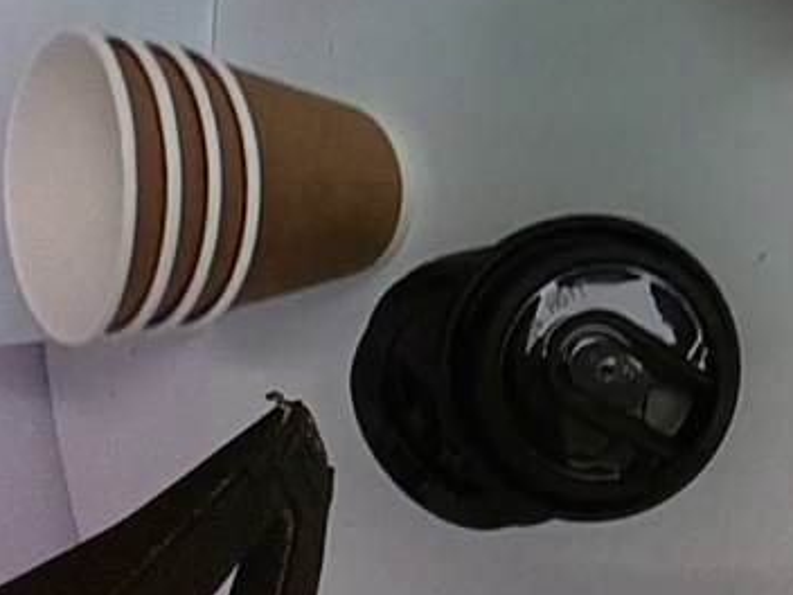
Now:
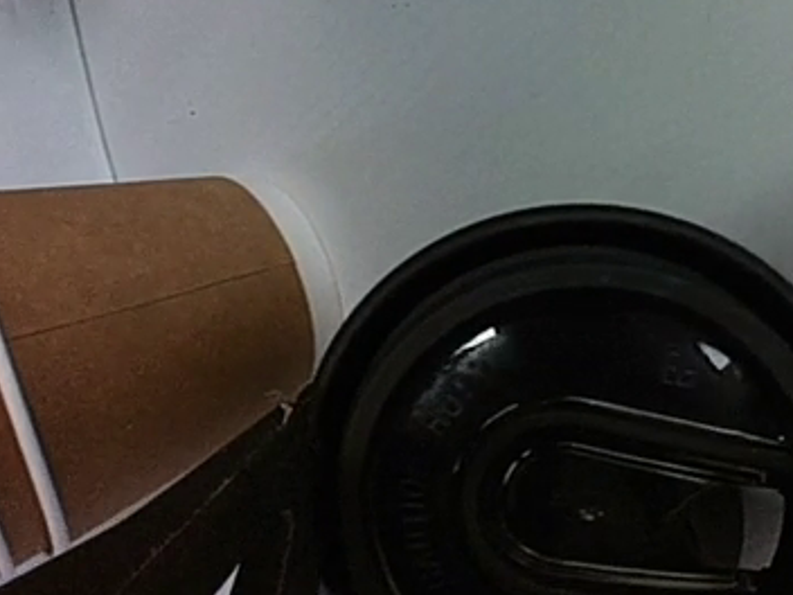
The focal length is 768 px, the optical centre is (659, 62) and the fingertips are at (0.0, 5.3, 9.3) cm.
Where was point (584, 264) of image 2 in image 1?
[645, 255]
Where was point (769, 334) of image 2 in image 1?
[717, 319]
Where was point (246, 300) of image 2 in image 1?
[374, 198]
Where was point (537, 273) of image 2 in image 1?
[620, 251]
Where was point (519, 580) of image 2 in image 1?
[565, 389]
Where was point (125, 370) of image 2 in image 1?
[304, 219]
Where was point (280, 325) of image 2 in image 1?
[385, 218]
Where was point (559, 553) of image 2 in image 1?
[586, 386]
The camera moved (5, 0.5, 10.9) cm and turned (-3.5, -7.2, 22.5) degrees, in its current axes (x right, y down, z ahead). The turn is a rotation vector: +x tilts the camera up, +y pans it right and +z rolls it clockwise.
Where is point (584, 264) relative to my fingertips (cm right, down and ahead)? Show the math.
Match in image 1: (645, 255)
Lens distortion: small
With the camera's turn undone = (645, 255) rotated by (3.5, 7.2, -22.5) degrees = (805, 181)
Shift in x = 805 − 584 = 221 px
Pixels from centre = 805 − 659 = 146 px
Depth = (focal length × move right − pixels from centre × move ahead) / shift = (768 × 5 − 146 × 10.9) / 221 = (3840 − 1591.4) / 221 = 2248.6 / 221 = 10.2 cm
Right of the camera = (x − centre x) × depth / focal length = (584 − 659) × 10.2 / 768 = -1.0 cm
Down from the camera = (y − centre y) × depth / focal length = (264 − 62) × 10.2 / 768 = 2.7 cm
From the fingertips = (right, down, depth) − fingertips = (-1.0, 2.7, 10.2) − (0.0, 5.3, 9.3) = (-1.0, -2.6, 0.9) cm
Is that point where the fingertips would close? no
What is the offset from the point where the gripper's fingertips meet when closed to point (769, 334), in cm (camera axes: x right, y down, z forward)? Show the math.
Match in image 1: (717, 319)
Lens distortion: small
With the camera's turn undone = (717, 319) rotated by (3.5, 7.2, -22.5) degrees = (898, 214)
Shift in x = 898 − 769 = 129 px
Pixels from centre = 898 − 659 = 239 px
Depth = (focal length × move right − pixels from centre × move ahead) / shift = (768 × 5 − 239 × 10.9) / 129 = (3840 − 2605.1) / 129 = 1234.9 / 129 = 9.6 cm
Right of the camera ≈ 1.4 cm
Down from the camera ≈ 3.6 cm
From the fingertips = (right, down, depth) − fingertips = (1.4, 3.6, 9.6) − (0.0, 5.3, 9.3) = (1.4, -1.7, 0.3) cm
Is that point where the fingertips would close? maybe
